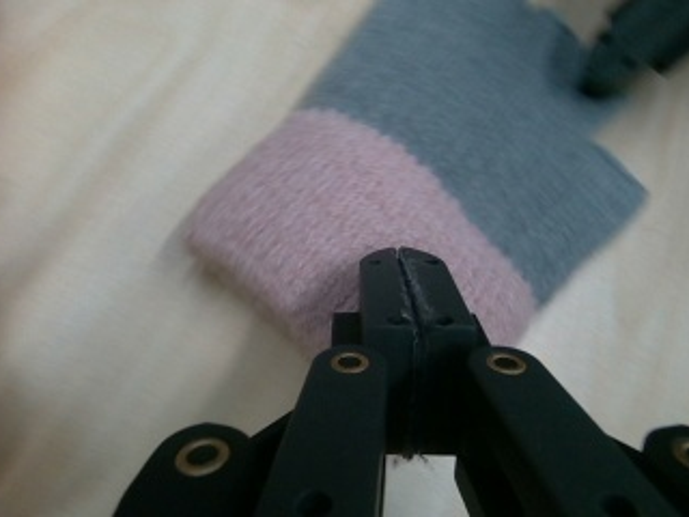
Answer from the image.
- how far away is the spot at column 59, row 298 from the camera in this shot
[A] 344 mm [B] 112 mm [C] 602 mm [D] 197 mm
- [B]
- how far away is the spot at column 311, row 145 from the camera in this shot
[A] 291 mm [B] 124 mm [C] 190 mm
- [B]
- how far away is the spot at column 354, row 154 from the camera in this shot
[A] 76 mm [B] 204 mm [C] 125 mm
- [C]
- how far away is the spot at column 283, row 250 from the camera in this shot
[A] 281 mm [B] 62 mm [C] 102 mm [D] 170 mm
- [C]
- how far away is the spot at column 153, row 274 from the camera in this shot
[A] 38 mm [B] 67 mm [C] 208 mm [D] 118 mm
- [D]
- how far away is the spot at column 560, row 255 from the camera in this shot
[A] 22 mm [B] 76 mm [C] 141 mm [D] 40 mm
- [C]
- Depth estimate for the spot at column 121, row 72, please.
[A] 62 mm [B] 136 mm
- [B]
